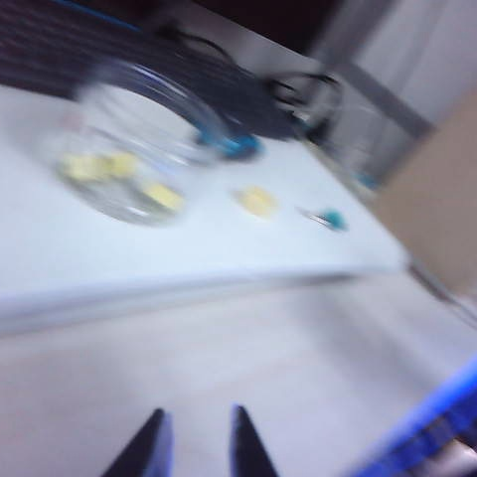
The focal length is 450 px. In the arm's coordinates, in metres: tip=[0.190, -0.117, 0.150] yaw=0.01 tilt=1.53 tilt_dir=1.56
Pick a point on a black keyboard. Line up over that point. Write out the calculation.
Black keyboard: at (36, 45)
Where the gripper would land: below the image
Error right in the image ≈ -0.154 m
Error up in the image ≈ 0.322 m
Image right, in the arm's axes = (cos(yaw), sin(yaw)) = (cos(0.01), sin(0.01)) = (1.000, 0.010)
Image up, in the arm's axes = (-sin(yaw), cos(yaw)) = (-0.010, 1.000)
Move = error right * image right + error up * image up = -0.154 * (1.000, 0.010) + 0.322 * (-0.010, 1.000) = (-0.157, 0.320) m
Goal = tip + move = (0.190, -0.117) + (-0.157, 0.320) = (0.033, 0.203) m
Length of the move = sqrt((-0.157)^2 + 0.320^2) = 0.356 m
Lined up to begin with (within 0.02 m)? 0.356 >= 0.02, so no
